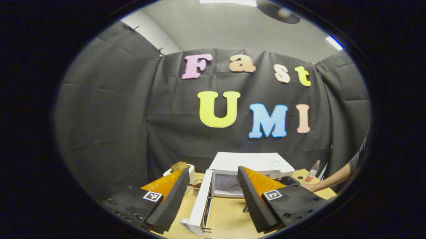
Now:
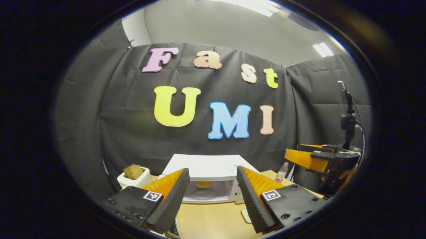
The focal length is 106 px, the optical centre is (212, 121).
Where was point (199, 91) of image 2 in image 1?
[239, 94]
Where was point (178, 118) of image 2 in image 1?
[222, 120]
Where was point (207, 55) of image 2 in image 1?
[239, 59]
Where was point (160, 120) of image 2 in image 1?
[205, 122]
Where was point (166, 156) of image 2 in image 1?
[210, 154]
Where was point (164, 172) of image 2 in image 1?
[211, 167]
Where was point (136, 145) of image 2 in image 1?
[182, 145]
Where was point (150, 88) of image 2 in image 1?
[194, 94]
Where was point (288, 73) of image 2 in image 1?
[318, 70]
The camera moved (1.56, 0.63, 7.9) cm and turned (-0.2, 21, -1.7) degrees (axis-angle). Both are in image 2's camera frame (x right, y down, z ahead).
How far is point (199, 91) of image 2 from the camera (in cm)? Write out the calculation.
In image 1: (239, 94)
Lens distortion: too large to triangulate
Estimated depth ≈ 77.4 cm
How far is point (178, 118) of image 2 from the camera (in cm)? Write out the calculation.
In image 1: (222, 120)
Lens distortion: small
Without the rotation = (222, 120) rotated by (0.2, -21, 1.7) degrees = (182, 119)
Shift in x = 182 − 178 = 4 px, too small to triangulate
Estimated depth ≈ 73.3 cm
